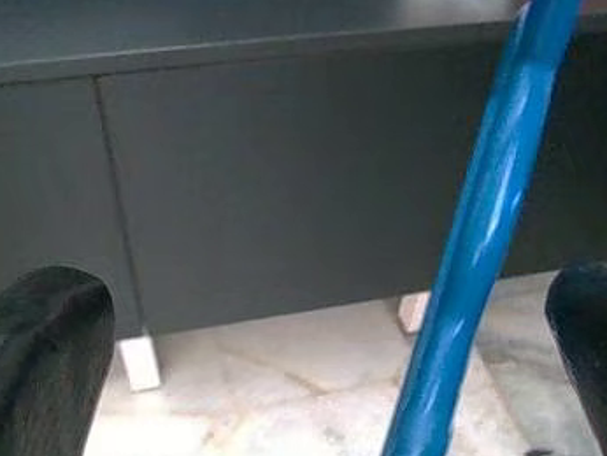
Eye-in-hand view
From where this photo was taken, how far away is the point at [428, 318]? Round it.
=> about 4 in
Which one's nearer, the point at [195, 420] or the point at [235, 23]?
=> the point at [235, 23]
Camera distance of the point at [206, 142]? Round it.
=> about 22 in
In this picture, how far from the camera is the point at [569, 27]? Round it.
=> about 4 in
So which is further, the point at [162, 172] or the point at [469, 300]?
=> the point at [162, 172]
